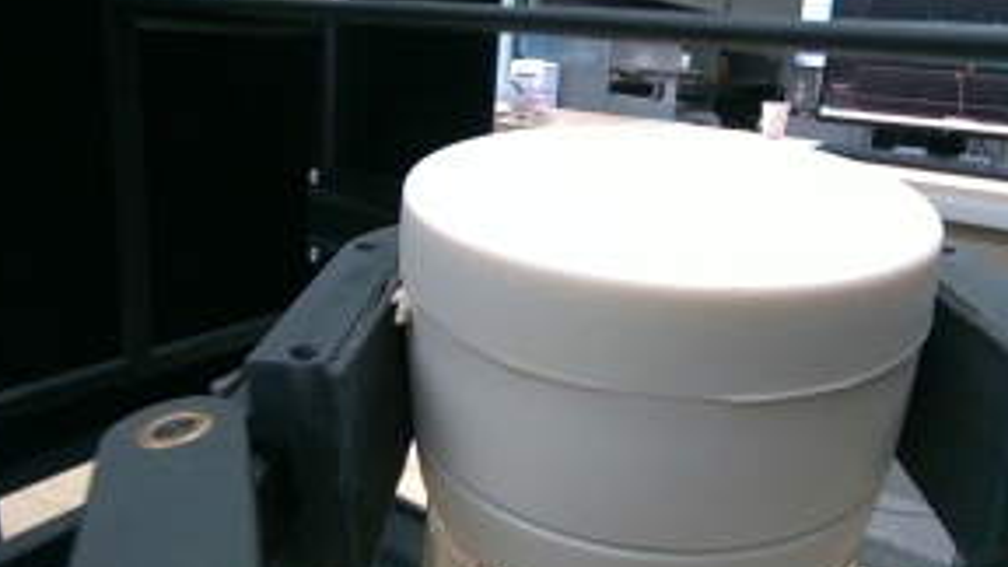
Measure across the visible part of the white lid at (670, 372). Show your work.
Physical span ≈ 5.0 cm
Edges: (414, 372), (911, 372)
Apparent span = 911 - 414 = 497 px
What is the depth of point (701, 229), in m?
0.073
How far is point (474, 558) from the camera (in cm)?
8.1
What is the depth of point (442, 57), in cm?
165.0
